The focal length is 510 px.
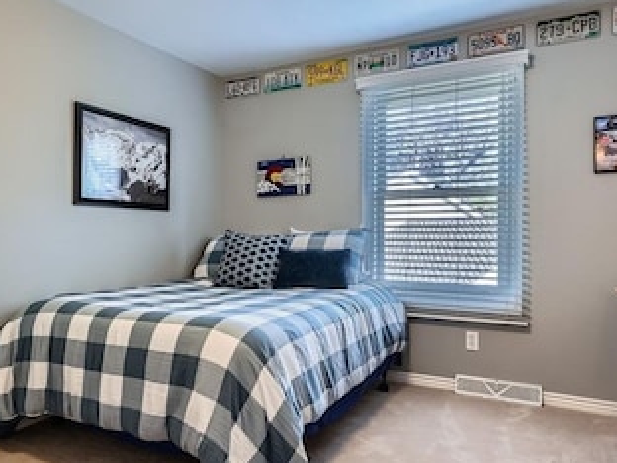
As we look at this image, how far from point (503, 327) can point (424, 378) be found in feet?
1.96

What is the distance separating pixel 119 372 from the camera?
1.96 meters

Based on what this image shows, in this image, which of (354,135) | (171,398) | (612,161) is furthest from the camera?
(354,135)

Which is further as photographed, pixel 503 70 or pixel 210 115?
pixel 210 115

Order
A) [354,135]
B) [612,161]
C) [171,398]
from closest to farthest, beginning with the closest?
[171,398] → [612,161] → [354,135]

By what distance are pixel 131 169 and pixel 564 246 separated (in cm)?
266

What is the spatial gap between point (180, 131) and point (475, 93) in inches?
78.5

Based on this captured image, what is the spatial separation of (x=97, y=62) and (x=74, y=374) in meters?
1.90

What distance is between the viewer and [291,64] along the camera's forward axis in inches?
154

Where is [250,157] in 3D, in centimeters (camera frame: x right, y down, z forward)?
(-49, -59, 405)

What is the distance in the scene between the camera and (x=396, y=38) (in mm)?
3522

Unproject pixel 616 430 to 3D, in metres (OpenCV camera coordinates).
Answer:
(1.51, 1.00, 2.87)

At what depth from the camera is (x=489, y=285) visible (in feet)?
11.2

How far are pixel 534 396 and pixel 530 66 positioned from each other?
1.95 m

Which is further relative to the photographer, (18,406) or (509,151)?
(509,151)

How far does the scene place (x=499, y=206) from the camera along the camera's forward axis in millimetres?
3391

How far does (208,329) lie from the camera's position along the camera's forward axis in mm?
1884

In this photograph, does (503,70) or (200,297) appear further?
(503,70)

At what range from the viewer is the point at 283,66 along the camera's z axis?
3941 mm

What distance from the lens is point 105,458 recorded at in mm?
2222

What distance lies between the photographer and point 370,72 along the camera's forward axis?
3.66 meters

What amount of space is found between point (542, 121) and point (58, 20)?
113 inches

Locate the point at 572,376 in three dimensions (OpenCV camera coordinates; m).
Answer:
(1.47, 0.83, 3.21)
